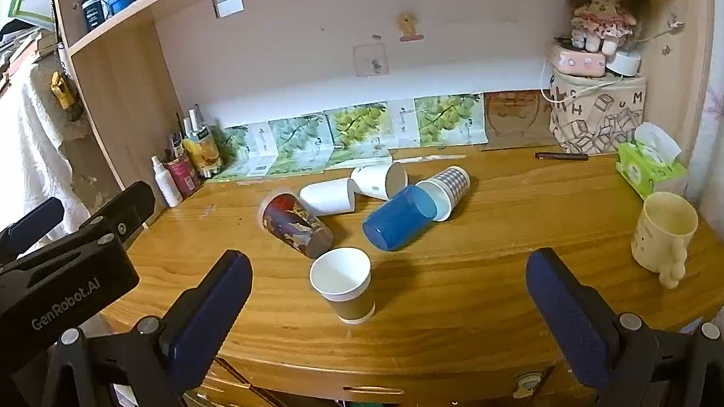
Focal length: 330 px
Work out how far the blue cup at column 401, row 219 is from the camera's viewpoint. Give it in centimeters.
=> 48.3 cm
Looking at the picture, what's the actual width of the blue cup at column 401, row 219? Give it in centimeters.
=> 7.0 cm
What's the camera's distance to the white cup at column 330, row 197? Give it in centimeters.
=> 55.6 cm
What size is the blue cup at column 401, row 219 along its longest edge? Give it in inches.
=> 4.5 in
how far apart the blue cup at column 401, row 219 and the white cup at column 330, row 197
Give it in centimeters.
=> 14.1 cm
